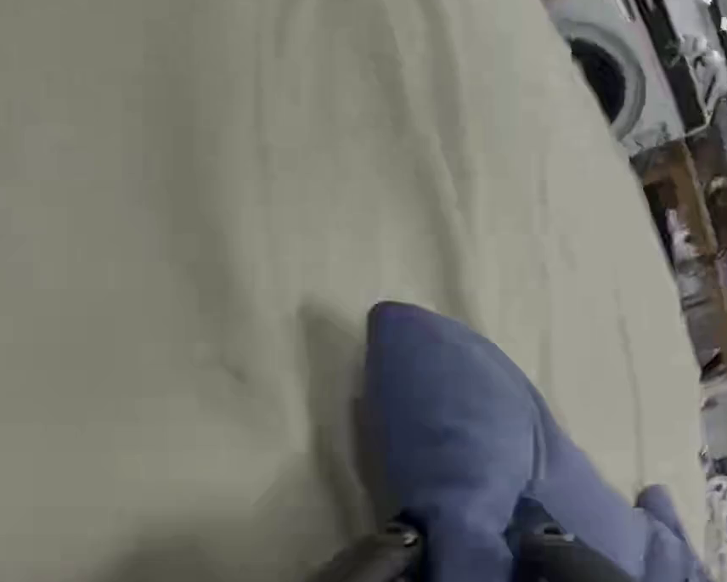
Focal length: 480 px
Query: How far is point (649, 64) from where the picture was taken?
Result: I'd say 108 centimetres.
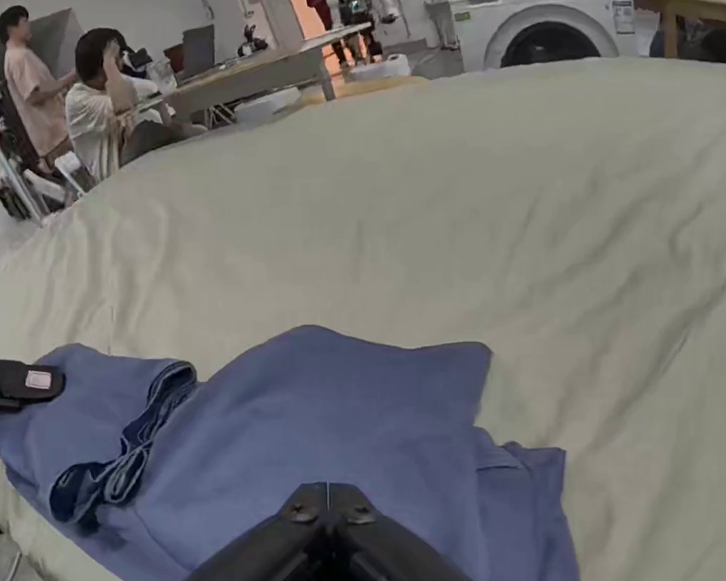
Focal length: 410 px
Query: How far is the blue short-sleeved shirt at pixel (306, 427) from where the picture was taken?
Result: I'd say 20 centimetres.
